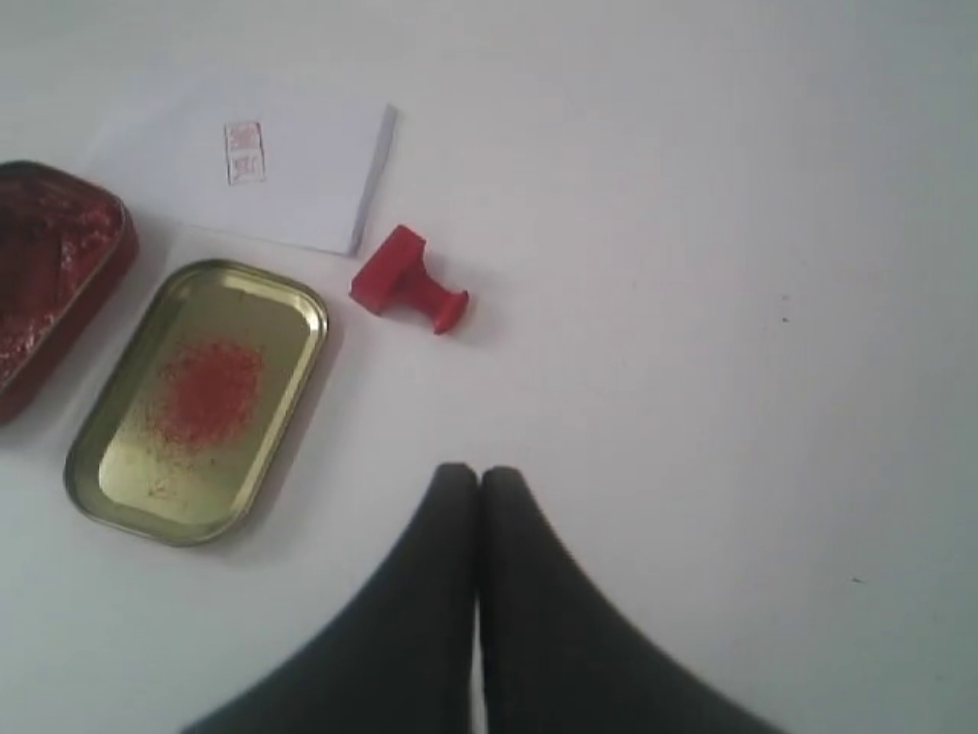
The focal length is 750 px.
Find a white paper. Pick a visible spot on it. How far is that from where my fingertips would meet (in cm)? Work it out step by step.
Where the fingertips would meet: at (482, 536), depth ≈ 12.0 cm
White paper: at (178, 152), depth ≈ 41.6 cm
Ahead = object depth − fingertip depth = 41.6 − 12.0 = 29.6 cm
Right of the fingertips ≈ -16.8 cm
Down from the fingertips ≈ -13.3 cm
Total distance = √(ahead² + right² + down²) = √(29.6² + (-16.8)² + (-13.3)²) = 36.5 cm
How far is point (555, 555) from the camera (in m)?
0.090
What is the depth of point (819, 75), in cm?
47.9
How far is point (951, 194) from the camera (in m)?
0.447
